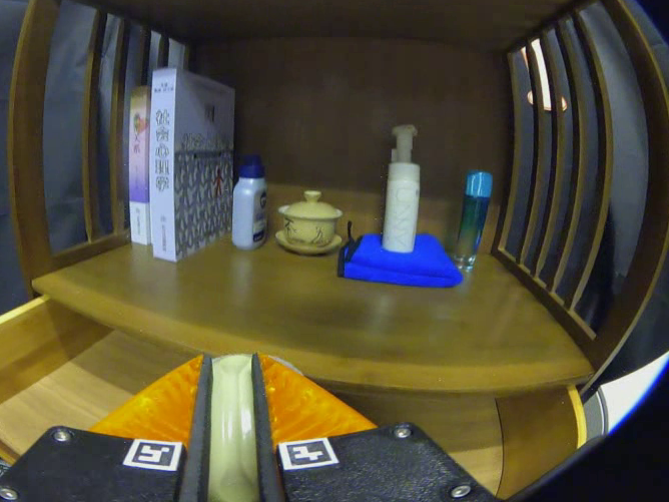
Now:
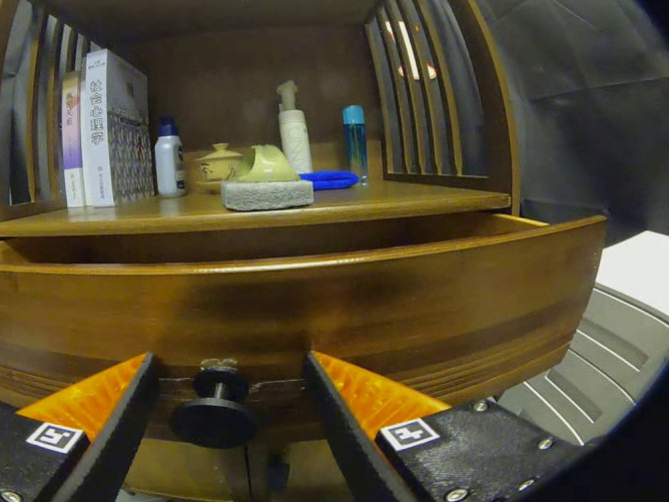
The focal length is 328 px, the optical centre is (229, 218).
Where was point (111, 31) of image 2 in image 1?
[194, 29]
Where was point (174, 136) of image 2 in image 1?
[259, 179]
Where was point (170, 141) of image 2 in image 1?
[252, 186]
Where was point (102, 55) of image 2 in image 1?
[171, 76]
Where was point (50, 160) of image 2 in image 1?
[113, 189]
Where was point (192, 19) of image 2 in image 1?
[297, 22]
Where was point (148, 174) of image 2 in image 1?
[226, 212]
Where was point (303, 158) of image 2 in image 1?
[407, 228]
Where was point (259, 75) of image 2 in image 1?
[374, 103]
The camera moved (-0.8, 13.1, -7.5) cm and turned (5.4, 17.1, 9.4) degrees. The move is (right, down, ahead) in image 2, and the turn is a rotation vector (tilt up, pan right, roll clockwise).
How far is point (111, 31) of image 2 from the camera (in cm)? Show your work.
In image 1: (194, 29)
Lens distortion: too large to triangulate
Depth by eye ≈ 50.3 cm
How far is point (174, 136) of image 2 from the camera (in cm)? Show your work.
In image 1: (259, 179)
Lens distortion: too large to triangulate
Depth by eye ≈ 48.1 cm
